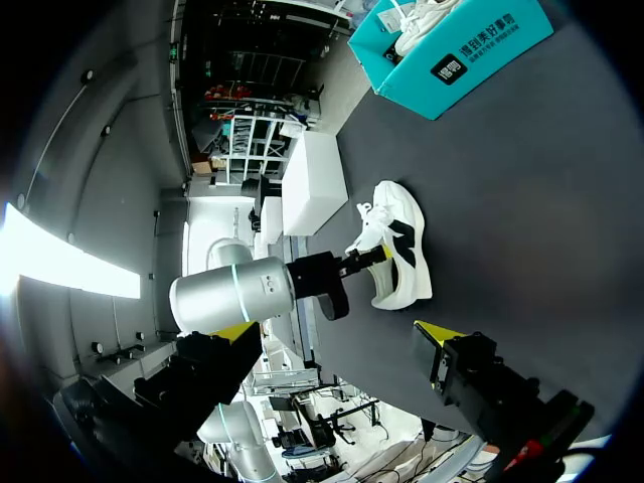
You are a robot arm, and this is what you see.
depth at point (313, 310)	1.060 m.
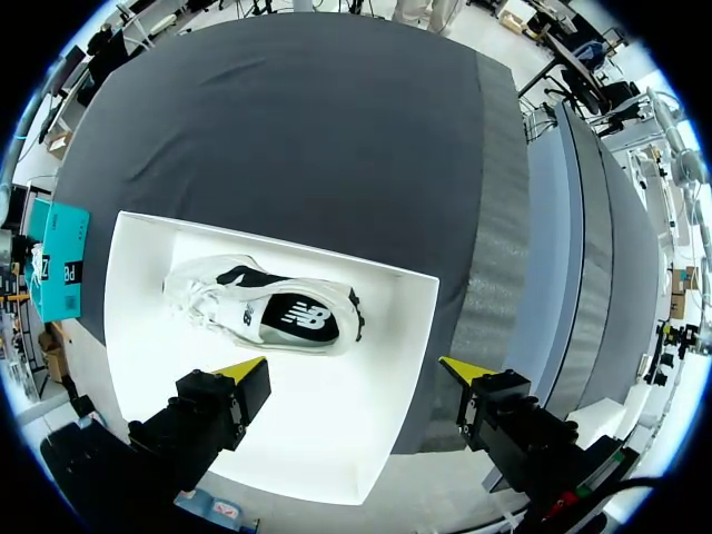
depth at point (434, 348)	0.342 m.
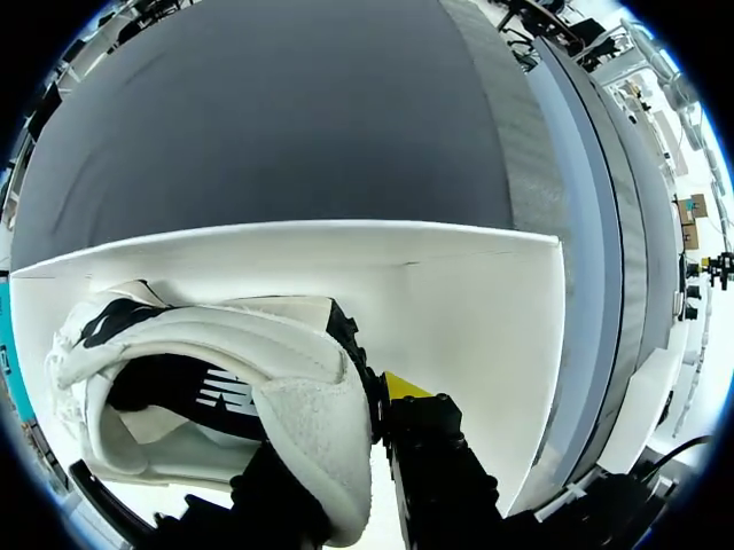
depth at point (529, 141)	0.222 m.
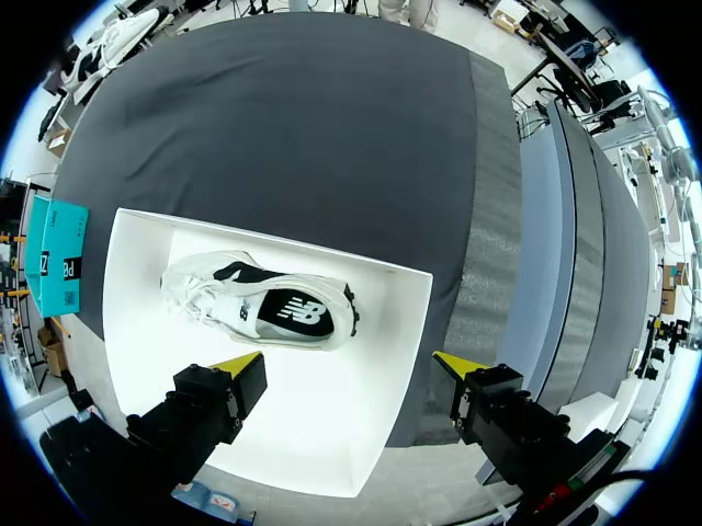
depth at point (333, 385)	0.326 m.
